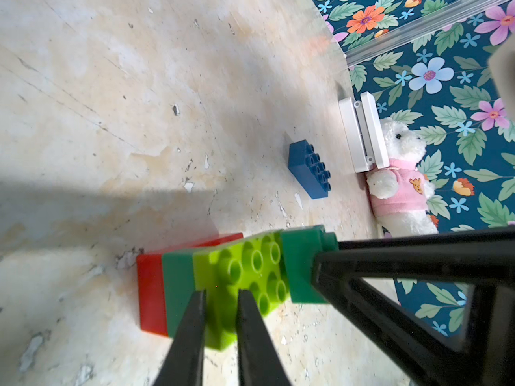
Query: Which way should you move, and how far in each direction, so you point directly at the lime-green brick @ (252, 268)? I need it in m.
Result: right by 0.010, up by 0.009
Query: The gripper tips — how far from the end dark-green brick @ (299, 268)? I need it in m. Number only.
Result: 0.040
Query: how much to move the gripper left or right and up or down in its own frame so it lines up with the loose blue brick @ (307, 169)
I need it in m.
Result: right by 0.082, down by 0.040
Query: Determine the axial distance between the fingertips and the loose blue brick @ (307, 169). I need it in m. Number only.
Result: 0.159
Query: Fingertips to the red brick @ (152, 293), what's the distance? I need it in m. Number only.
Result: 0.032
